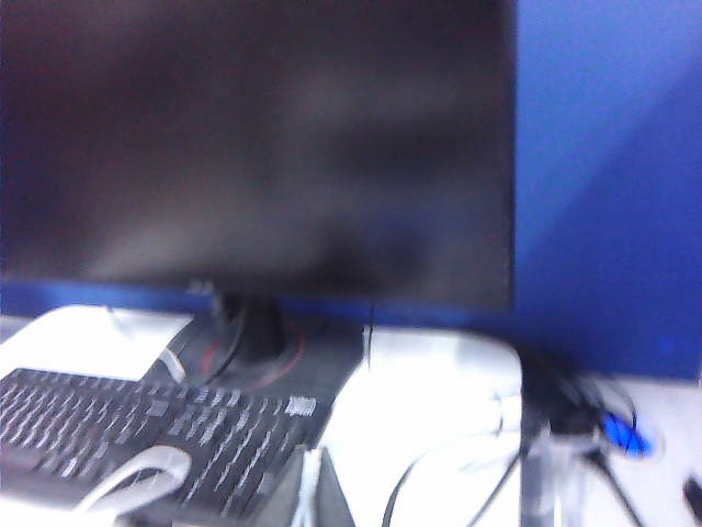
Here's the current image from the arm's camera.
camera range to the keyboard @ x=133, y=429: 50 centimeters
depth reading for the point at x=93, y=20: 42 centimeters
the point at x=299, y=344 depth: 63 centimeters
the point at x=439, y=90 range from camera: 35 centimeters
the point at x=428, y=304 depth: 45 centimeters
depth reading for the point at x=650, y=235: 50 centimeters
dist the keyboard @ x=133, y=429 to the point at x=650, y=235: 55 centimeters
